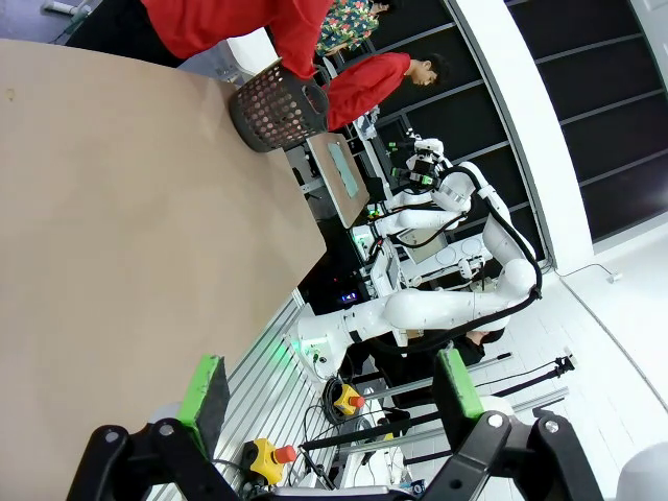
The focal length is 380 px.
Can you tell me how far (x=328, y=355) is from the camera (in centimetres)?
111.0

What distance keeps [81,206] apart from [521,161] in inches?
154.59

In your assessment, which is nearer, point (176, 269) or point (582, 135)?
point (176, 269)

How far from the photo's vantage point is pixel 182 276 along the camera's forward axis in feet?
1.838

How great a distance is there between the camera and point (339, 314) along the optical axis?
1119 millimetres

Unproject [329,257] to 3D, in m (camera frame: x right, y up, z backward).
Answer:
(-0.024, -0.004, -2.218)

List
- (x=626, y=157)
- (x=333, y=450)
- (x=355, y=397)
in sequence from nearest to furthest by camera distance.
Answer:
(x=333, y=450), (x=355, y=397), (x=626, y=157)

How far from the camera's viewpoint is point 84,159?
43.0 centimetres

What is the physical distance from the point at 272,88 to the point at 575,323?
3016 mm

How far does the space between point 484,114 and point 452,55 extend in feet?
2.357

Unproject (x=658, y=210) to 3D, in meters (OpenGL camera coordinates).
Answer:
(3.737, 0.532, -3.180)

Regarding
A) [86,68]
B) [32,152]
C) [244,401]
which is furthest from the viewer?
[244,401]

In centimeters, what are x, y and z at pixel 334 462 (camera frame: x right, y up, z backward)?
(0.4, -61.3, -101.3)

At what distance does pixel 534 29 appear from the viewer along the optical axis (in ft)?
9.909

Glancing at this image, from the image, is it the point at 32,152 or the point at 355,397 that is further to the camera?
the point at 355,397

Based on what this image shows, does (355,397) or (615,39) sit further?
(615,39)

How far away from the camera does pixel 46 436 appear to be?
26.4 centimetres

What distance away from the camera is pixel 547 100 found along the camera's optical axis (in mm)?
3211

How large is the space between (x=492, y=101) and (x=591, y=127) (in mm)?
1138

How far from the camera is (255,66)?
1.229m

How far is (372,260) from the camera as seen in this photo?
2.265 m

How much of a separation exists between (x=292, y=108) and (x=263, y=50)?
73.4 cm

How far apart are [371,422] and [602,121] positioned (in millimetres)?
3880
